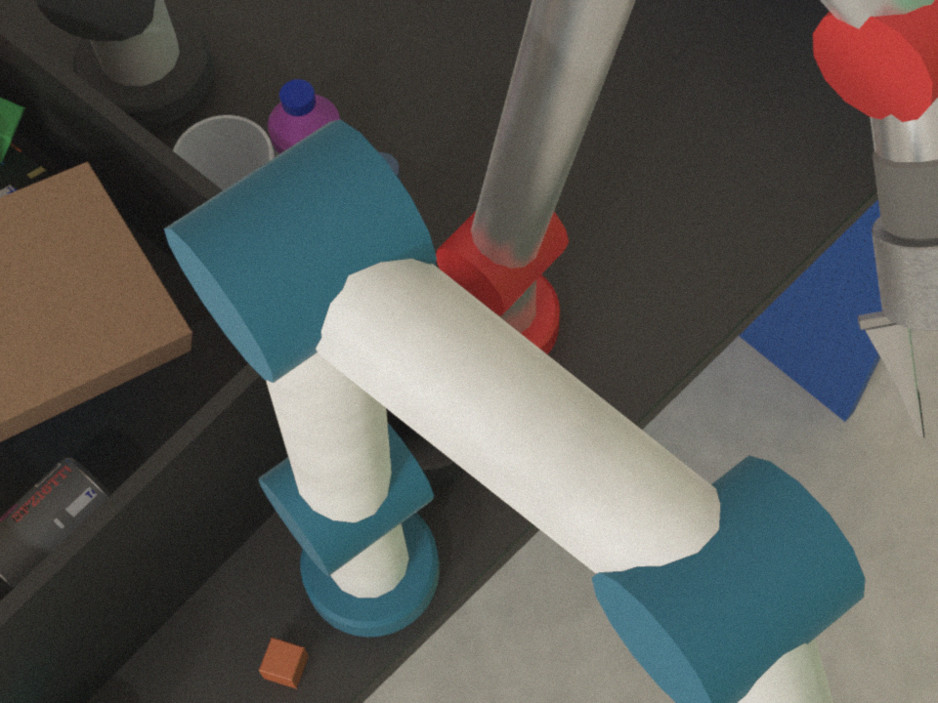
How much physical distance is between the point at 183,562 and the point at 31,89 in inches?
17.28

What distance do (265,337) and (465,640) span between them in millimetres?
1495

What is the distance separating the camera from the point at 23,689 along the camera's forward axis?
1.079 metres

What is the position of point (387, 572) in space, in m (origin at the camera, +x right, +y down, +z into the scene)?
(-0.064, 0.172, 1.141)

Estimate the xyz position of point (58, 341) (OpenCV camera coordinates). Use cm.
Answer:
(-30.9, -0.8, 110.2)

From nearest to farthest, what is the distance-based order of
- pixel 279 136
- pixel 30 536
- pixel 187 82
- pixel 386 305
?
pixel 386 305
pixel 30 536
pixel 279 136
pixel 187 82

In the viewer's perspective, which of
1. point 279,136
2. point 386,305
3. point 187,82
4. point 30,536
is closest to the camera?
point 386,305

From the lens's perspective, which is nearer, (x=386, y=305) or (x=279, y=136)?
(x=386, y=305)

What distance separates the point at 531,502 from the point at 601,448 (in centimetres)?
4.0

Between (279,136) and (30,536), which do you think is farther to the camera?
(279,136)

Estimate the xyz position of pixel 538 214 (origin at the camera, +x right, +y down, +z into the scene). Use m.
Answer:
(0.051, -0.100, 1.070)

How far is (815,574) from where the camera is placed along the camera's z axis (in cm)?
65.1

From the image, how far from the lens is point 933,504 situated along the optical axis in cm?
213.4

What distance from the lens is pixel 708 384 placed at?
2232mm

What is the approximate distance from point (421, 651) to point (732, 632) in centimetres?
147.0

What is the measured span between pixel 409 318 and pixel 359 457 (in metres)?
0.254

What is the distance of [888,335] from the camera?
0.874 meters

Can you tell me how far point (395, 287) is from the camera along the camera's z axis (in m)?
0.652

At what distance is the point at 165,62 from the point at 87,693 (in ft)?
1.965

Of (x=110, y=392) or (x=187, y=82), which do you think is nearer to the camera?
(x=110, y=392)

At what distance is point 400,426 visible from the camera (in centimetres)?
125.8

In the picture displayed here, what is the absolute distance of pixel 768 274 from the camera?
1336mm

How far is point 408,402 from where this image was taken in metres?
0.659
